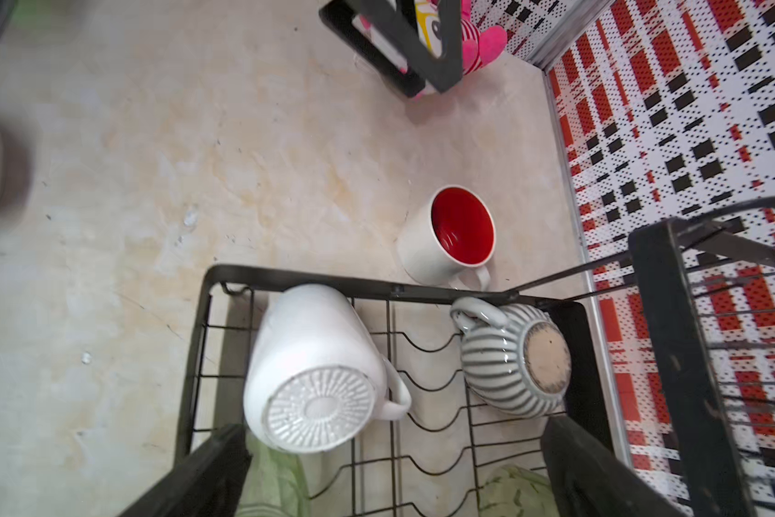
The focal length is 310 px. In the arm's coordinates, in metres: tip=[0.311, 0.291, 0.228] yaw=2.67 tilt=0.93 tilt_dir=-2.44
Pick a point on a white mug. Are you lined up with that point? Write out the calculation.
White mug: at (320, 376)
Where the gripper would land if lowered straight down: (303, 421)
Offset right in the picture ≈ 0.003 m
Offset up in the picture ≈ 0.024 m
Picture right, in the arm's axes = (cos(yaw), sin(yaw)) = (cos(2.67), sin(2.67)) = (-0.891, 0.454)
Picture up, in the arm's axes = (-sin(yaw), cos(yaw)) = (-0.454, -0.891)
Move = offset right × picture right + offset up × picture up = 0.003 × (-0.891, 0.454) + 0.024 × (-0.454, -0.891) = (-0.014, -0.020) m
Target = tip + move = (0.311, 0.291) + (-0.014, -0.020) = (0.297, 0.271) m
Distance to move = √((-0.014)² + (-0.020)²) = 0.024 m
Lined up (within 0.02 m)? 0.024 ≥ 0.02, so no
